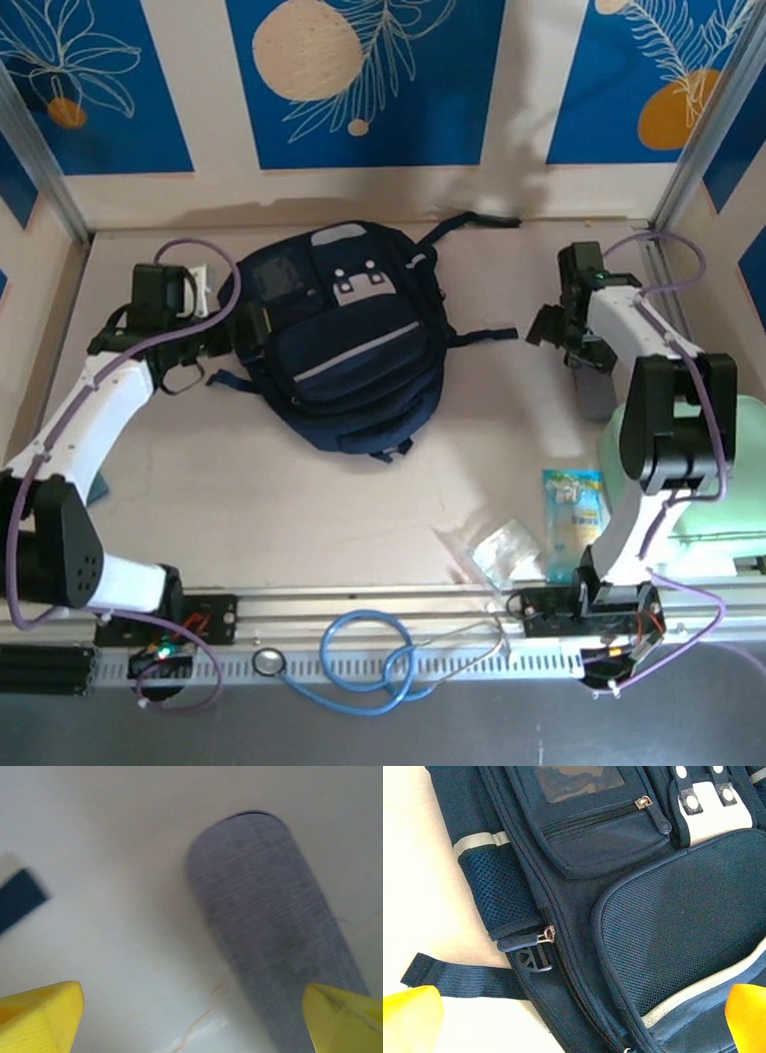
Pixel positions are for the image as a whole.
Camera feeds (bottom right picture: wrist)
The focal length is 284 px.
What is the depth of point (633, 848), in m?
0.24
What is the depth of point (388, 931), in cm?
21.8
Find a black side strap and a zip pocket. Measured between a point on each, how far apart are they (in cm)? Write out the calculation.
Black side strap: pixel (464, 978), depth ≈ 22.2 cm
Zip pocket: pixel (596, 825), depth ≈ 23.6 cm
Gap across the image ≈ 16.3 cm
Depth gap = 23.6 − 22.2 = 1.4 cm
Straight-line distance = √(gap across the image² + depth gap²) = √(16.3² + 1.4²) = 16.4 cm
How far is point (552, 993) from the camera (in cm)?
21.9
